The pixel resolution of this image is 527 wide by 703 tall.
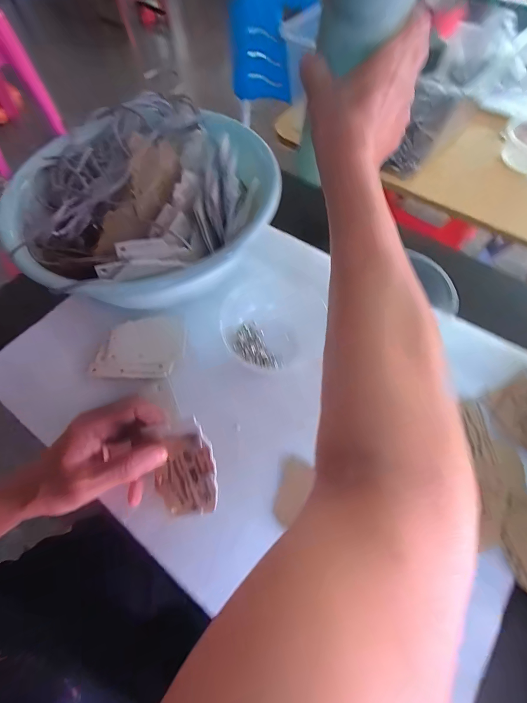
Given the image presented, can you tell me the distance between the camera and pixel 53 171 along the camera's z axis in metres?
0.374

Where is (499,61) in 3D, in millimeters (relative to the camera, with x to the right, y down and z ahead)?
(466, -579, 652)

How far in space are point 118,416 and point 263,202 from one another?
250 mm

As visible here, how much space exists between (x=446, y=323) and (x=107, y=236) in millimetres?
350

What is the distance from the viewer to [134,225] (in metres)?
0.305

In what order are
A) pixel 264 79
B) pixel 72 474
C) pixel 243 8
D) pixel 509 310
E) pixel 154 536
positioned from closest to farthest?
1. pixel 72 474
2. pixel 154 536
3. pixel 509 310
4. pixel 243 8
5. pixel 264 79

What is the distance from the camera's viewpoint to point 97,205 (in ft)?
1.052

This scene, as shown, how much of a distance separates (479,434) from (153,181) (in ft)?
1.359

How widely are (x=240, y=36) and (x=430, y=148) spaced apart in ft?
2.151

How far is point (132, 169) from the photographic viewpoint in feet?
1.060

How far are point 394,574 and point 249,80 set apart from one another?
48.00 inches

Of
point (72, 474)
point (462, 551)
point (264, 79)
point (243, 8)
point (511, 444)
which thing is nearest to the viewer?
point (462, 551)

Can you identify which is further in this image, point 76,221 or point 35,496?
point 76,221

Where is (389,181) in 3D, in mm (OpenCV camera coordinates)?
(206, -284, 540)

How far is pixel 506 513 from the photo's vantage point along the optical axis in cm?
28.9

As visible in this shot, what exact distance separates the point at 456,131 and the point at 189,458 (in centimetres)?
71.3

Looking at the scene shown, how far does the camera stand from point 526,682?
0.278 meters

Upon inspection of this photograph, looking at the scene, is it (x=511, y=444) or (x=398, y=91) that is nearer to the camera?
(x=398, y=91)

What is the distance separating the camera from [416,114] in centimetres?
61.0

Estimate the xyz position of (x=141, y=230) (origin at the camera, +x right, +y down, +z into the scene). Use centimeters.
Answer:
(-12.2, -11.9, 30.8)

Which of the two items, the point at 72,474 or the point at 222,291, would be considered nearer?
the point at 72,474

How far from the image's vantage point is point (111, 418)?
10.14 inches

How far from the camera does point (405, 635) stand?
113mm
